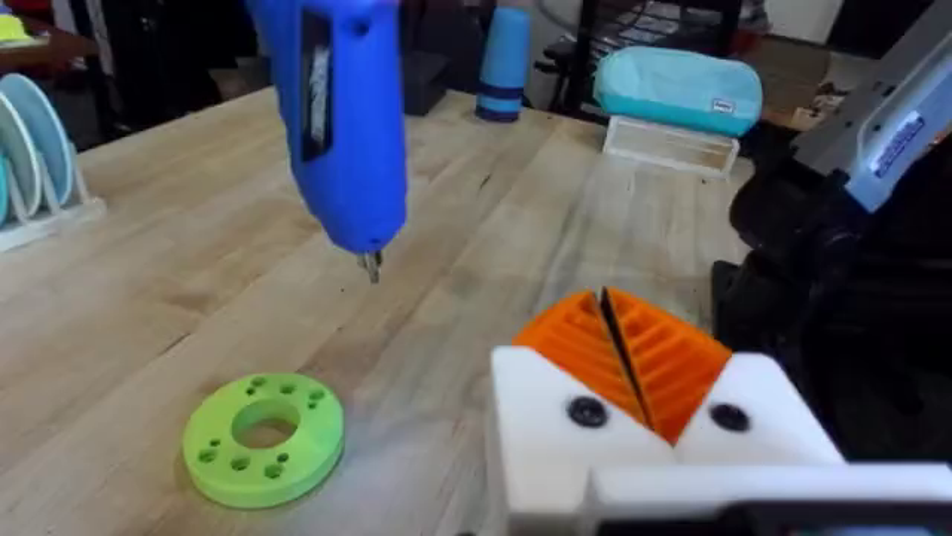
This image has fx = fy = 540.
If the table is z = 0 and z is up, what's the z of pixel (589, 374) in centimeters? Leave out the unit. 20.5
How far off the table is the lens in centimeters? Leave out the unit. 28.8
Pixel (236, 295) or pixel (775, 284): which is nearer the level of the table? pixel (236, 295)
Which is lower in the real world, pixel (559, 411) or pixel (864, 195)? pixel (864, 195)
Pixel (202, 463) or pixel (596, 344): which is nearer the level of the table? pixel (202, 463)
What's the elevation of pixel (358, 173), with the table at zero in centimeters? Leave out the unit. 20.3
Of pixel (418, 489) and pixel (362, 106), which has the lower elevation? pixel (418, 489)
